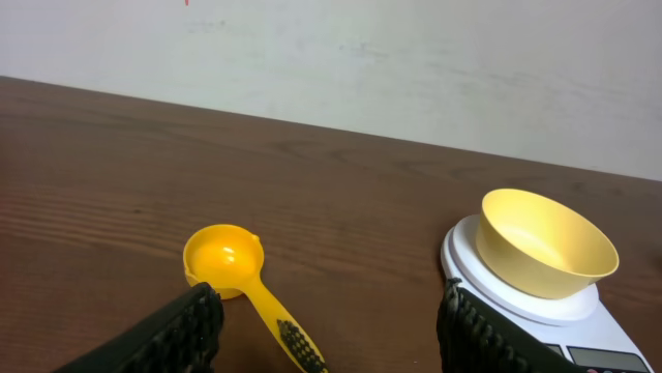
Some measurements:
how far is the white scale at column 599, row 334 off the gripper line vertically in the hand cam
down by 17.1 cm
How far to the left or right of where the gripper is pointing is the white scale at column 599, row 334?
right by 23.3 cm
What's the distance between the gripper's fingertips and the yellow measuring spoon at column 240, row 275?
20.8 cm
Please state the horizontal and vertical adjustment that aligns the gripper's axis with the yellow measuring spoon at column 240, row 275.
left by 7.8 cm / down by 12.0 cm
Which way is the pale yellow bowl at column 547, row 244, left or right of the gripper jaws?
right
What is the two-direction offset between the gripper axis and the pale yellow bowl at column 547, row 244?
right by 22.5 cm / down by 13.6 cm
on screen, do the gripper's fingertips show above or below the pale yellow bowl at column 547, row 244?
below
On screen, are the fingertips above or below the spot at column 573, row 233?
below
